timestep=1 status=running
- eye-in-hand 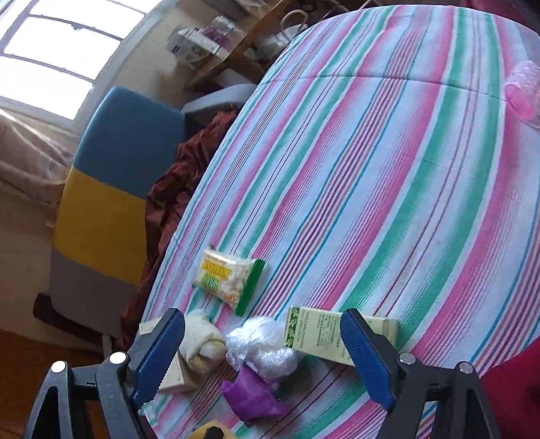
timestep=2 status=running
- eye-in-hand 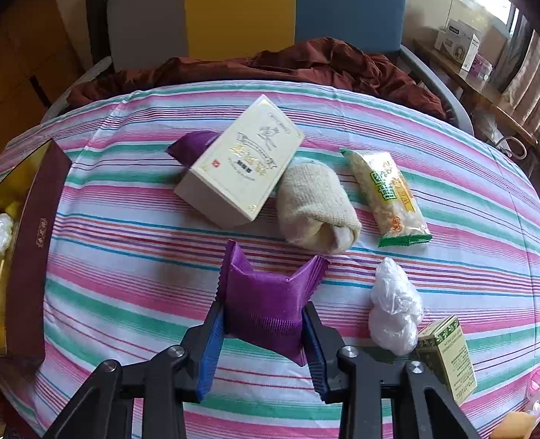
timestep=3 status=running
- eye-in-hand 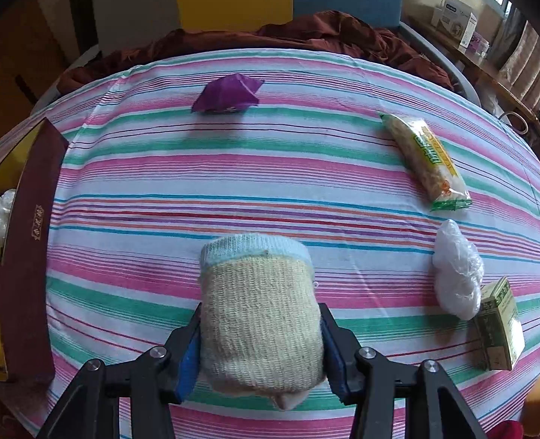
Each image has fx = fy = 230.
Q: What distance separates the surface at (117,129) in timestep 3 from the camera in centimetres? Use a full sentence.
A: The distance between the camera and the surface at (117,129) in timestep 3 comes out to 19.5 centimetres.
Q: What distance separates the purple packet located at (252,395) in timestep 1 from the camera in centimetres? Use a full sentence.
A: The depth of the purple packet located at (252,395) in timestep 1 is 14.0 centimetres.
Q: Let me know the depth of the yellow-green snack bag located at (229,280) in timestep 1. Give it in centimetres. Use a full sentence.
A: The depth of the yellow-green snack bag located at (229,280) in timestep 1 is 22.6 centimetres.
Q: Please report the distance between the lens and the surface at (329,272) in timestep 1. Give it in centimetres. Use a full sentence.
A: The range from the camera to the surface at (329,272) in timestep 1 is 17.6 centimetres.
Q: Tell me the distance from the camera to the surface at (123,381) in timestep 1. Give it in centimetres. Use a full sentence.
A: The distance between the camera and the surface at (123,381) in timestep 1 comes out to 5.4 centimetres.
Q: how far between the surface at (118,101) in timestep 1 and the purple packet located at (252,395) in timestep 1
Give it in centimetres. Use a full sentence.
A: Between the surface at (118,101) in timestep 1 and the purple packet located at (252,395) in timestep 1, the distance is 99.6 centimetres.
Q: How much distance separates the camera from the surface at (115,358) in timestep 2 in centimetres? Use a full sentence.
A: The camera sees the surface at (115,358) in timestep 2 at a depth of 12.4 centimetres.
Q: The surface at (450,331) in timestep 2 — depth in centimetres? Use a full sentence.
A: The surface at (450,331) in timestep 2 appears at a camera distance of 11.3 centimetres.
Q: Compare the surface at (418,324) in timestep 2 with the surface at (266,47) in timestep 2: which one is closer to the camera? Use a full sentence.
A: The surface at (418,324) in timestep 2 and the surface at (266,47) in timestep 2 differ in depth, and the closer of them is the surface at (418,324) in timestep 2.
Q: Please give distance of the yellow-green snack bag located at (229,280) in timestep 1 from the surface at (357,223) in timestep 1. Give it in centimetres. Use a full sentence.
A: The actual distance between the yellow-green snack bag located at (229,280) in timestep 1 and the surface at (357,223) in timestep 1 is close to 13.6 centimetres.
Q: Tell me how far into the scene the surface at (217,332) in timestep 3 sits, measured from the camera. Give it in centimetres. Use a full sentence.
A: In camera coordinates, the surface at (217,332) in timestep 3 has a depth of 8.0 centimetres.
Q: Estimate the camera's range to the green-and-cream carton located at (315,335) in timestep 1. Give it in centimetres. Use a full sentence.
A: The image puts the green-and-cream carton located at (315,335) in timestep 1 at a depth of 12.9 centimetres.
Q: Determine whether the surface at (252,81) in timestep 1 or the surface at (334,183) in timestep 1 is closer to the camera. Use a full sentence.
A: Looking at the surface at (252,81) in timestep 1 and the surface at (334,183) in timestep 1, what sits nearer the lens is the surface at (334,183) in timestep 1.
